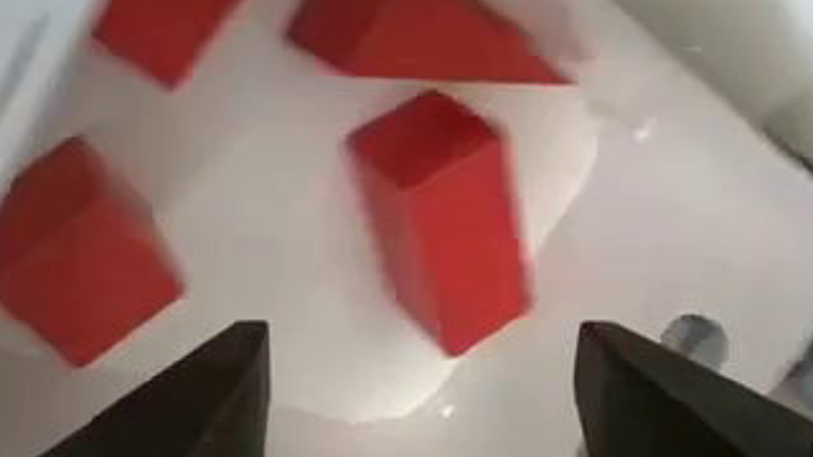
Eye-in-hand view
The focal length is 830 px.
In the real world, the longest dimension of the red cube block at (425, 153) is about 6.6 centimetres.
From the image, the width of the red cube block at (425, 153) is estimated at 3.8 centimetres.
From where the picture was taken, the red cube block at (425, 153) is about 19.5 centimetres away.
